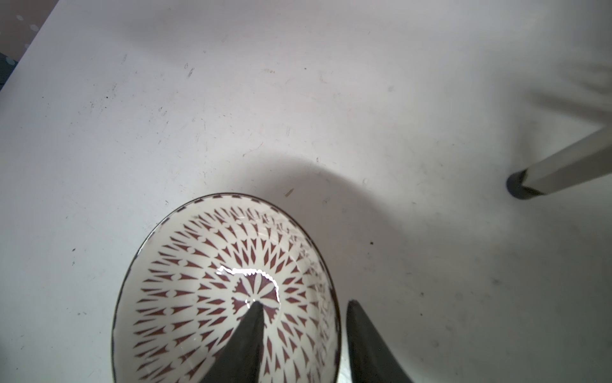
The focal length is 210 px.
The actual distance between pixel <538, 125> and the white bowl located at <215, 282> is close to 22.6 cm.
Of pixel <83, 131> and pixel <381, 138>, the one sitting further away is pixel <83, 131>.
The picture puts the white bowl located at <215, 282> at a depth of 14.1 cm.
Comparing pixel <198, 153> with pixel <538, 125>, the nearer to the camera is pixel <538, 125>.
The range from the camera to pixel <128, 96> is 22.5 cm.
